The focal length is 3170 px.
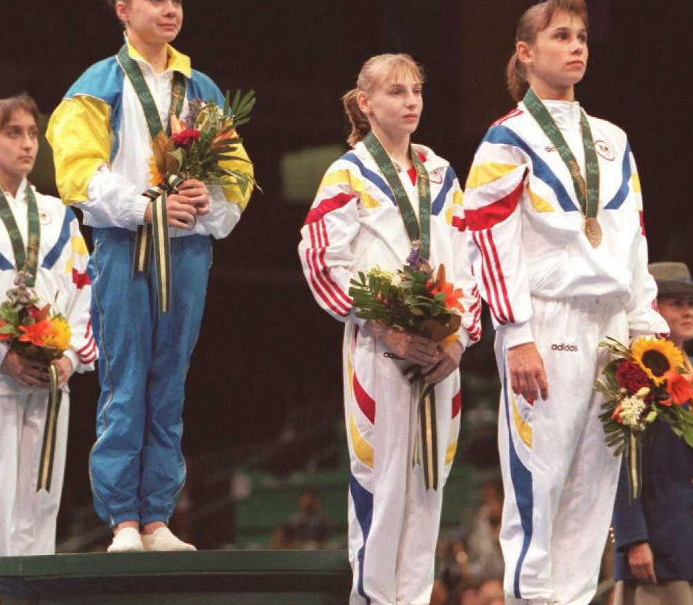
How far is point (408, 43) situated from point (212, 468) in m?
5.26

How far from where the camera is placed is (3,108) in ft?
42.0

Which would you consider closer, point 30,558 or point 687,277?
point 30,558

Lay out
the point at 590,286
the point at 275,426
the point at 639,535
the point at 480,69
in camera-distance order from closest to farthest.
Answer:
the point at 590,286, the point at 639,535, the point at 480,69, the point at 275,426

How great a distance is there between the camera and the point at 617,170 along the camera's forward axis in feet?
32.8

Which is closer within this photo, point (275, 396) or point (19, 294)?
point (19, 294)

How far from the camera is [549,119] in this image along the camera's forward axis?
9.97 meters

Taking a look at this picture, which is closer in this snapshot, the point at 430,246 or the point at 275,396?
the point at 430,246

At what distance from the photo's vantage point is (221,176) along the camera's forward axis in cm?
1060

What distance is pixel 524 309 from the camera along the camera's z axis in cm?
957

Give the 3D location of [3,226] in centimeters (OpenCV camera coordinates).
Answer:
(-136, -30, 1261)

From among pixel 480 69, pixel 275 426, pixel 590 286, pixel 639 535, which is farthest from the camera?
pixel 275 426

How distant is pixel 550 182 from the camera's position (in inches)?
386

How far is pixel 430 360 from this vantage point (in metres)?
9.99

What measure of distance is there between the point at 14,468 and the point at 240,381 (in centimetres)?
2361

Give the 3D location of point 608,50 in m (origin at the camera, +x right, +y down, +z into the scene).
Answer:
(2.63, -2.53, 31.82)

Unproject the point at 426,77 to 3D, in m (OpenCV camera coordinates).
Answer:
(0.28, -0.78, 10.98)

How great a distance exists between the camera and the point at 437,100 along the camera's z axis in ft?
102

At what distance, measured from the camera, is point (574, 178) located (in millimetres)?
9810

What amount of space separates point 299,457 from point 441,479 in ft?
75.5

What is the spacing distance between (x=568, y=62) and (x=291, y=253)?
25.0m

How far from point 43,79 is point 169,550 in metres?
20.2

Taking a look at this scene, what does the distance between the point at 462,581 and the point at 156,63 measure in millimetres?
10927
